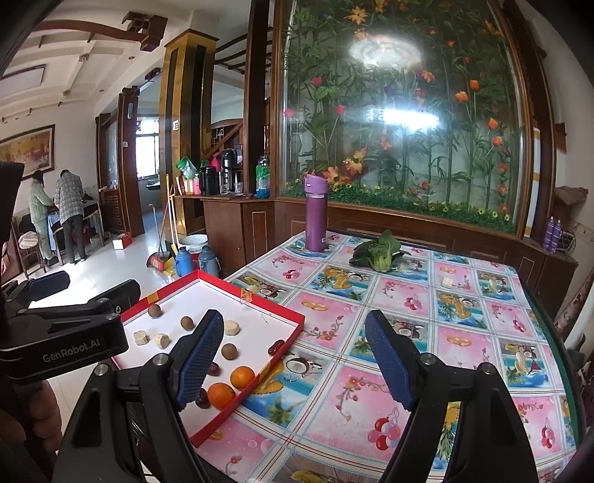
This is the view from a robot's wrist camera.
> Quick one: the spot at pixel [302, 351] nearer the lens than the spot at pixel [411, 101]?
Yep.
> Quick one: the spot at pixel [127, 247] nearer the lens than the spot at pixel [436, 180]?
Nope.
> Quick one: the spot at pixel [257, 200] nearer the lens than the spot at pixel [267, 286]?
Nope.
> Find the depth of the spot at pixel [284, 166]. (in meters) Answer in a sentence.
The depth is 1.601 m.
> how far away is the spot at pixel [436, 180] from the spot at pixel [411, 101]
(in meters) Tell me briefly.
About 0.527 m, straight-line.
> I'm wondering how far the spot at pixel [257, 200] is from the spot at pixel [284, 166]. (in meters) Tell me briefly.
approx 0.320 m
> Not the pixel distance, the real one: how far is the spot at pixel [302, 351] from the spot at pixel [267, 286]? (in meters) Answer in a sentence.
I'd say 0.201 m.
